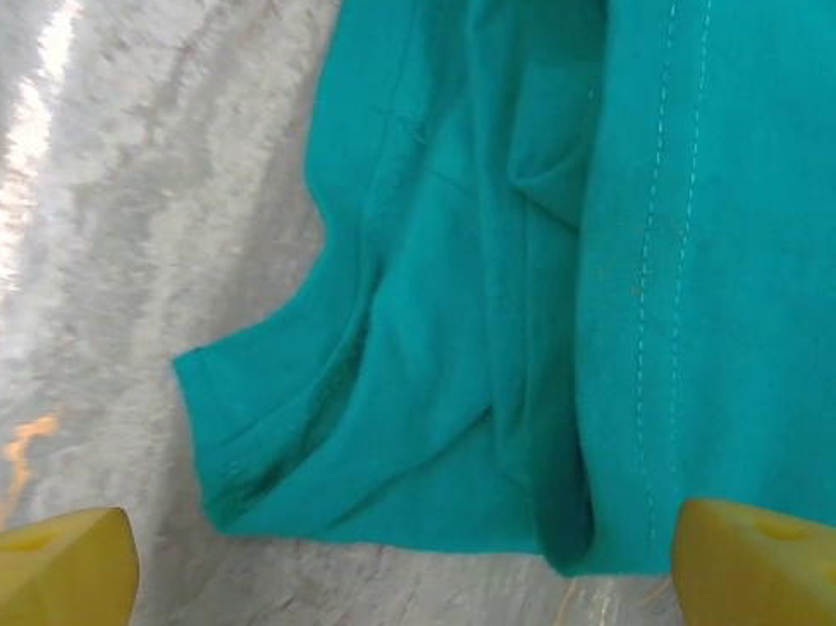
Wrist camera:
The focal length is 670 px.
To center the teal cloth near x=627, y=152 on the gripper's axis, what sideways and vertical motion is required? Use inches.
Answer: right 1.5 in, then up 1.7 in
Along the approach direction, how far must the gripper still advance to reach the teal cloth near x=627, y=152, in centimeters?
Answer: 4.3 cm
